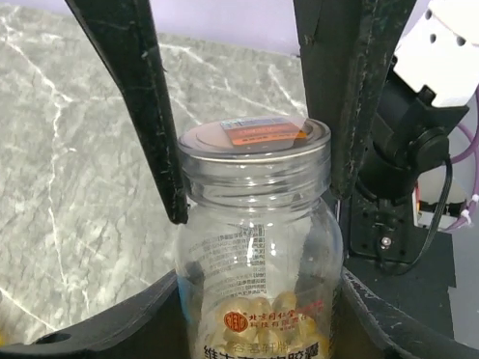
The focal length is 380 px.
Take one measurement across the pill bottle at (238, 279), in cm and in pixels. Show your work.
True size ~ 4.7 cm
Edges: (178, 279), (339, 279)
Apparent size = 339 - 178 = 161 px
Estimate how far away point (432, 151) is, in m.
0.33
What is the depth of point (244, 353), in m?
0.10
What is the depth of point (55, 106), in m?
0.47
